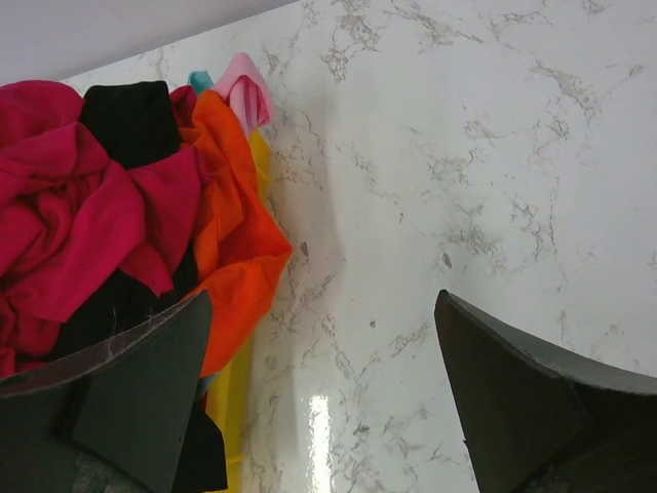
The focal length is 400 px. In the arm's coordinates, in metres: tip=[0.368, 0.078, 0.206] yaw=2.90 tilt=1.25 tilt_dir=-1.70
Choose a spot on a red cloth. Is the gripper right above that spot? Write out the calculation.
Red cloth: pixel (83, 218)
Spot straight below the gripper: (405, 354)
Offset right in the image ≈ -0.165 m
Offset up in the image ≈ 0.074 m
Image right, in the arm's axes = (cos(yaw), sin(yaw)) = (cos(2.90), sin(2.90)) = (-0.971, 0.239)
Image up, in the arm's axes = (-sin(yaw), cos(yaw)) = (-0.239, -0.971)
Move = offset right × image right + offset up × image up = -0.165 × (-0.971, 0.239) + 0.074 × (-0.239, -0.971) = (0.143, -0.111) m
Target = tip + move = (0.368, 0.078) + (0.143, -0.111) = (0.511, -0.033) m
Distance to move = √(0.143² + (-0.111)²) = 0.181 m
Lined up (within 0.02 m)? 0.181 ≥ 0.02, so no
